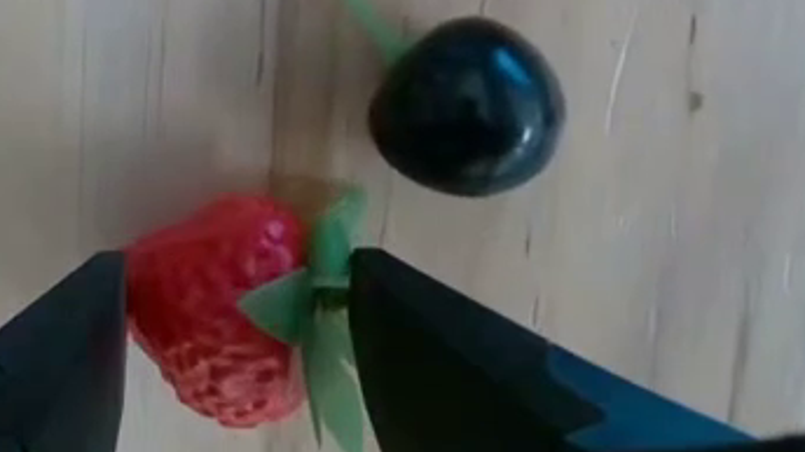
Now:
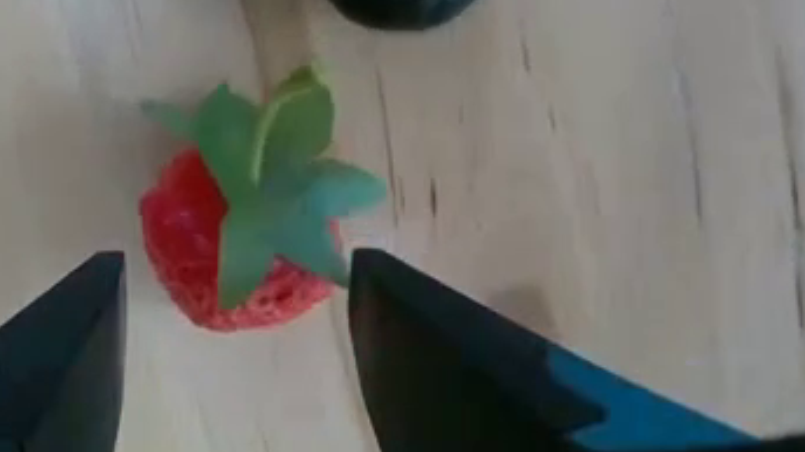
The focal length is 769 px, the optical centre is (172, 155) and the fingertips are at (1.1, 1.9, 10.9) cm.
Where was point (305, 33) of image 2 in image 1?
[326, 158]
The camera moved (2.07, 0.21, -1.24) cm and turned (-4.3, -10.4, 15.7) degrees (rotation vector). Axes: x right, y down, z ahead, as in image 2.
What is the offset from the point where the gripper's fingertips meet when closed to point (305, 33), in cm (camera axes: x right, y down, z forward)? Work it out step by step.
Match in image 1: (326, 158)
Lens distortion: small
Without the rotation = (326, 158) rotated by (4.3, 10.4, -15.7) degrees = (464, 35)
Disparity in x = 464 − 305 = 159 px
Pixels from centre = 464 − 172 = 292 px
Depth = (focal length × move right − pixels from centre × move ahead) ÷ disparity = (769 × 2.07 − 292 × (-1.24)) ÷ 159 = (1591.83 − (-362.08)) ÷ 159 = 1953.91 ÷ 159 = 12.3 cm
Right of the camera = (x − centre x) × depth ÷ focal length = (305 − 172) × 12.3 ÷ 769 = 2.1 cm
Down from the camera = (y − centre y) × depth ÷ focal length = (33 − 155) × 12.3 ÷ 769 = -2.0 cm
From the fingertips = (right, down, depth) − fingertips = (2.1, -2.0, 12.3) − (1.1, 1.9, 10.9) = (1.0, -3.9, 1.4) cm
Between the fingers? no
